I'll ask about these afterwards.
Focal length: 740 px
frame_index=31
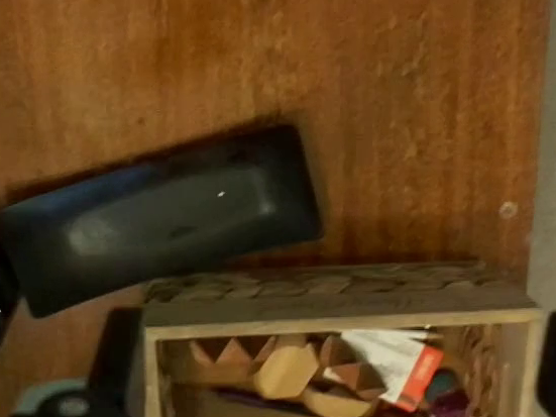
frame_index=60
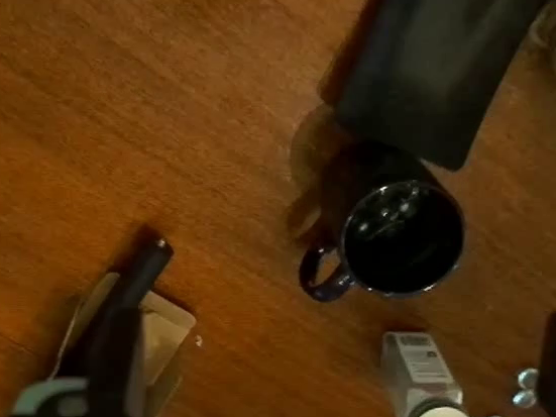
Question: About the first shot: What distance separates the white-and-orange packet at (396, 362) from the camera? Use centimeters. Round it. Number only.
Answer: 65

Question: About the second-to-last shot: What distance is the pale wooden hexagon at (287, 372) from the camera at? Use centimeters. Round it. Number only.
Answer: 63

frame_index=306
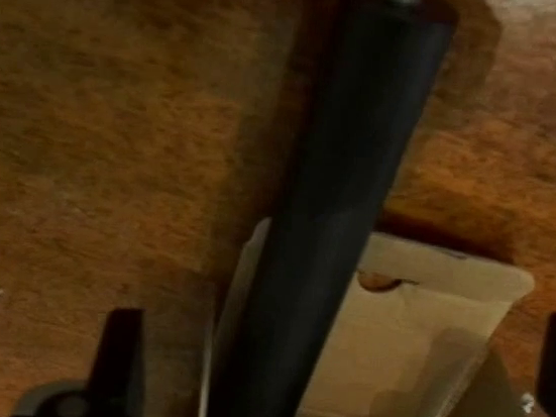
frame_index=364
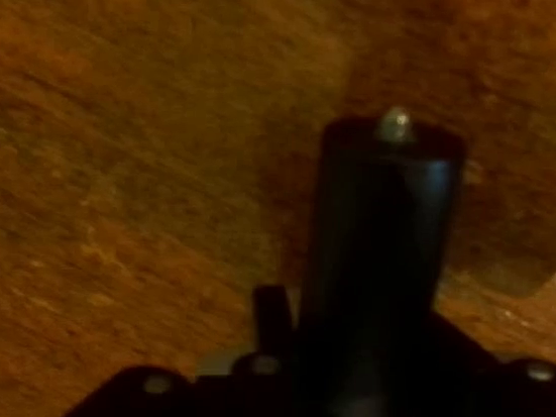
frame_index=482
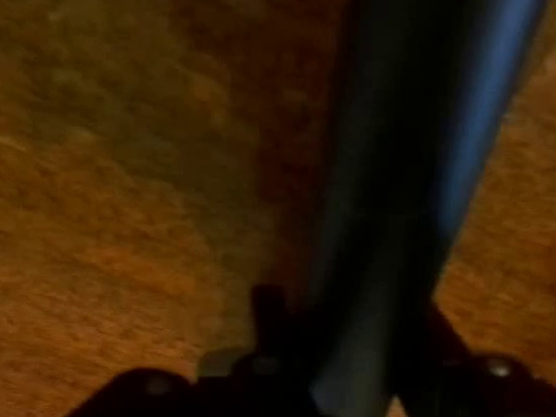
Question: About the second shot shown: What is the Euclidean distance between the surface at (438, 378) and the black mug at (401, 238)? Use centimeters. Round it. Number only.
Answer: 11

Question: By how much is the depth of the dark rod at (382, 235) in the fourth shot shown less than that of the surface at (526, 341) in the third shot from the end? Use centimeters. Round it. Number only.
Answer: 12

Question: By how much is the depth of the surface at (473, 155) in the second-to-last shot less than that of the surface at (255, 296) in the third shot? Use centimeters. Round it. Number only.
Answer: 4

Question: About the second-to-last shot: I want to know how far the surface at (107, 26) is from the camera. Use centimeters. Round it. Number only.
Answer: 18

